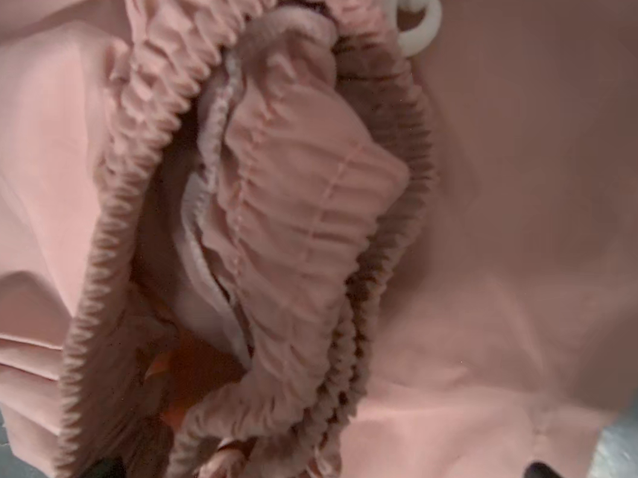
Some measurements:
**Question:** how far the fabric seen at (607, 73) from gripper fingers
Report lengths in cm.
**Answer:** 12.2

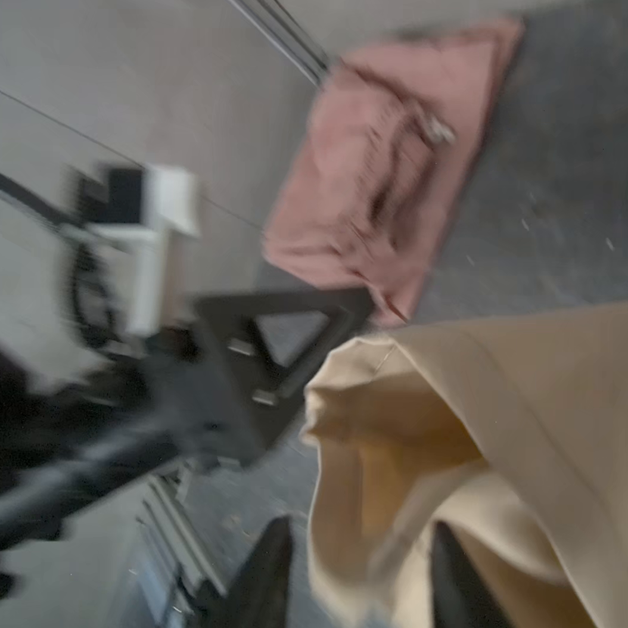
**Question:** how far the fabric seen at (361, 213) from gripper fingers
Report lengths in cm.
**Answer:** 41.2

